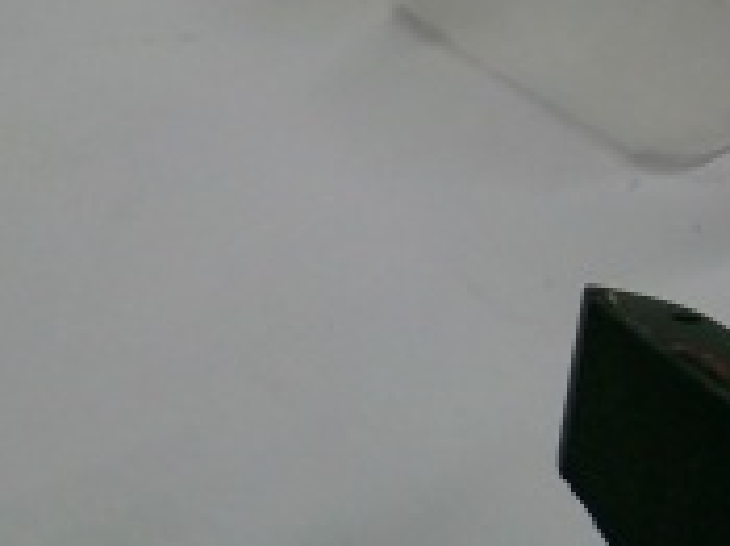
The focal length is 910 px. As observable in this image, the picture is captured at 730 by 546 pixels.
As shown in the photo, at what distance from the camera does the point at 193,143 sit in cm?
37.4

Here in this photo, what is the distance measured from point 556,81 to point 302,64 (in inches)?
4.37

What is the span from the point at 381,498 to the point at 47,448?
99 mm

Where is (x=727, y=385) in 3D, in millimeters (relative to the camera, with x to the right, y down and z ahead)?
(32, 10, 88)

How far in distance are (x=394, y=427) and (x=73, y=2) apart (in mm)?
283

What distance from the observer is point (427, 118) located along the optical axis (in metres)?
0.407

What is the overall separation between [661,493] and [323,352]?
21.6cm

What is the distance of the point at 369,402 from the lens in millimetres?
294

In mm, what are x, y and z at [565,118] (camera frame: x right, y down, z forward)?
(83, -66, 416)

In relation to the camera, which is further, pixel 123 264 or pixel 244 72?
pixel 244 72

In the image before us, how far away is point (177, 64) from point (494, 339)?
198mm

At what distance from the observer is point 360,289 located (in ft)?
1.078

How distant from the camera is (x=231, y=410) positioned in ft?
0.924

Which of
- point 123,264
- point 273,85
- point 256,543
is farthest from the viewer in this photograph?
point 273,85

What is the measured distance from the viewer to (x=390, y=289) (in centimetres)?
33.0

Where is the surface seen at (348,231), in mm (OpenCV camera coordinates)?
(-8, -16, 350)

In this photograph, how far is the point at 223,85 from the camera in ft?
1.333

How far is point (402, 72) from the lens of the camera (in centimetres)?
43.0

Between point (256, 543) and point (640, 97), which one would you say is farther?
point (640, 97)

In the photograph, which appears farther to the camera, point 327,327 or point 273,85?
point 273,85

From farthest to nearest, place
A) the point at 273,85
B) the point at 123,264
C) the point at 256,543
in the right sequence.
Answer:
the point at 273,85 → the point at 123,264 → the point at 256,543

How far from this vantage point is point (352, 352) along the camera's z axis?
1.011 ft

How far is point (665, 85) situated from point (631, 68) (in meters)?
0.015
